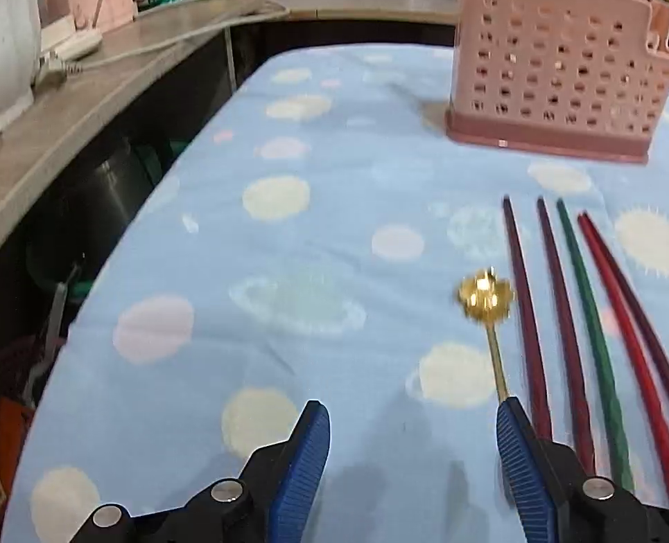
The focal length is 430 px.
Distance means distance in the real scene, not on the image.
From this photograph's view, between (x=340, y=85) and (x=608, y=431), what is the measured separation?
0.387 metres

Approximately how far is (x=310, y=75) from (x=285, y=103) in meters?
0.079

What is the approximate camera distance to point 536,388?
0.167m

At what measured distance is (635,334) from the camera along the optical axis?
177 millimetres

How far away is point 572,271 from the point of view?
0.215 m

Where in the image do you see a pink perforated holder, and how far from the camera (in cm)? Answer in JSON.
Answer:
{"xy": [556, 68], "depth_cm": 25.6}

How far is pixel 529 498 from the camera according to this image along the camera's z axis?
0.077 meters

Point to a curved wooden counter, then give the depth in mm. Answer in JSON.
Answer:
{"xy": [62, 123], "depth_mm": 263}

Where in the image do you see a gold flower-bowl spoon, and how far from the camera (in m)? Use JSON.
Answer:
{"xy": [482, 298], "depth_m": 0.199}

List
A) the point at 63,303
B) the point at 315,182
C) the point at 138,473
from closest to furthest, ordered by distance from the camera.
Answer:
the point at 138,473
the point at 315,182
the point at 63,303

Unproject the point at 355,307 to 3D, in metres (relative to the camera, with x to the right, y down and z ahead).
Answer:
(0.010, 0.018, 0.210)

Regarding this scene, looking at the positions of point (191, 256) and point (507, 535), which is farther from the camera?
point (191, 256)

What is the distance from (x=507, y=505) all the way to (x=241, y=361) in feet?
0.432

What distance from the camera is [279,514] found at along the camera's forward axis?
0.239 feet

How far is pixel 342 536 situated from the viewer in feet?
0.447

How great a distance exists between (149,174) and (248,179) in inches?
14.08

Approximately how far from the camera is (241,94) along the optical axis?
0.415 meters

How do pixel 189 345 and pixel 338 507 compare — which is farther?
pixel 189 345

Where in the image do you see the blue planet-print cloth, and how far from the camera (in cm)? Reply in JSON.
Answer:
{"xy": [306, 234], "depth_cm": 24.9}

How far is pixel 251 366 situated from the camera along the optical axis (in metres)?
0.191

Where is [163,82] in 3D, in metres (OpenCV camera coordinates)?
(-0.254, -0.268, 0.536)
